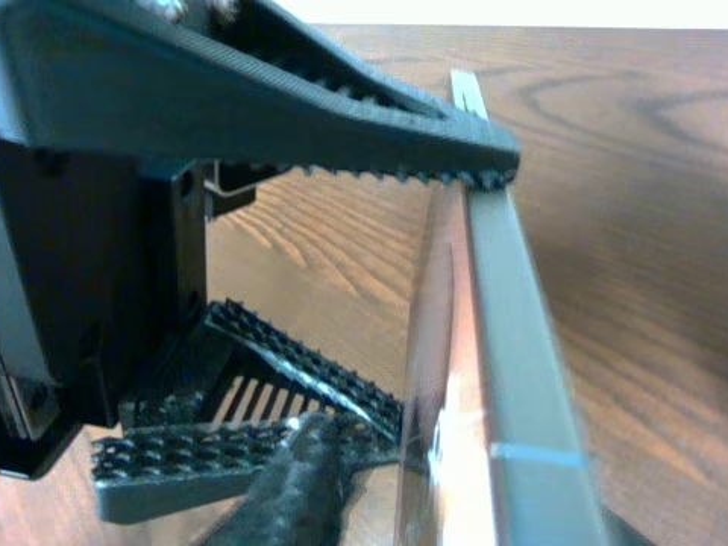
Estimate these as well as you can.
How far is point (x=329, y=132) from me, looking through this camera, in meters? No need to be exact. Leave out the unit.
0.07
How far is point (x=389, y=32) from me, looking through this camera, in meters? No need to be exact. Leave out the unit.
0.64
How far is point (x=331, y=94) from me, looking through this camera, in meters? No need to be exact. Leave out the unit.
0.08
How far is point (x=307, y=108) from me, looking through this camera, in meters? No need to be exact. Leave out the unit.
0.07
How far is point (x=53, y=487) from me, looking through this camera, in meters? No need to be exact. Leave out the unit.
0.46
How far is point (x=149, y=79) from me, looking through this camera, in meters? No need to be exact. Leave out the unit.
0.06
